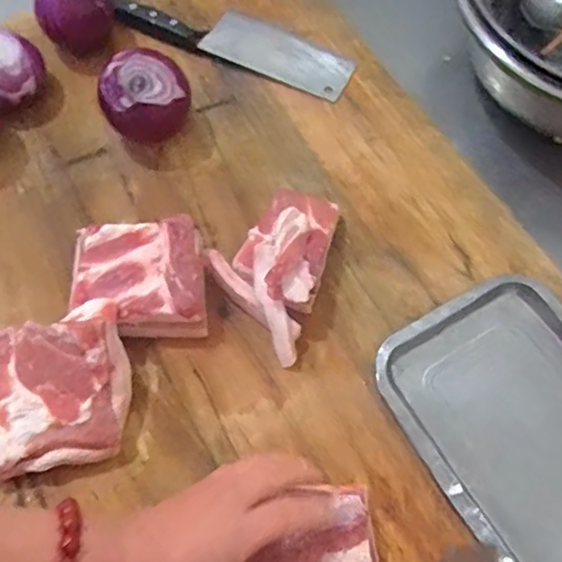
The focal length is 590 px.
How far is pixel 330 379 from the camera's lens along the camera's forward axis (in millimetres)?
534

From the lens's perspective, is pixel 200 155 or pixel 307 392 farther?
pixel 200 155

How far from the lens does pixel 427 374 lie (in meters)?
0.531

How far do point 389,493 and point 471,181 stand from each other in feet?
1.090

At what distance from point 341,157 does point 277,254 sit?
0.545 feet

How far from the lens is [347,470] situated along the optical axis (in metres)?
0.495

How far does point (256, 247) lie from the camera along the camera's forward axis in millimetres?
543

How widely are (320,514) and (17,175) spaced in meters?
0.466

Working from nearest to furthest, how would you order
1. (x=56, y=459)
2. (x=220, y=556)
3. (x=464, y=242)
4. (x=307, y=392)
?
(x=220, y=556)
(x=56, y=459)
(x=307, y=392)
(x=464, y=242)

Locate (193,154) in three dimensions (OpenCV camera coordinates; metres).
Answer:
(-0.095, -0.137, 0.638)

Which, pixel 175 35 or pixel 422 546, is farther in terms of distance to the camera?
pixel 175 35

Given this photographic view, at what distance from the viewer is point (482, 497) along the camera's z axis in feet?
1.604

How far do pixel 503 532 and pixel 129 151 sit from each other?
0.505 m

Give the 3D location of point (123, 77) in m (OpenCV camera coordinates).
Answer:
(-0.155, -0.200, 0.579)

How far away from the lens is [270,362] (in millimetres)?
536

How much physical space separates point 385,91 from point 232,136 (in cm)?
18.4

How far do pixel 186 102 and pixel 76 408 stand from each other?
321 millimetres

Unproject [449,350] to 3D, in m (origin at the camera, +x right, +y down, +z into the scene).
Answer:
(0.154, 0.064, 0.538)

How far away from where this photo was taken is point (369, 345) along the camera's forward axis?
0.549 m

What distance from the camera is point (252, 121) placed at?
25.77 inches

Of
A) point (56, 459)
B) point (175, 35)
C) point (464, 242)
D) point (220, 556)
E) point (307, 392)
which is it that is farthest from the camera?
point (175, 35)

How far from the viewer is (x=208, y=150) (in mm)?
644
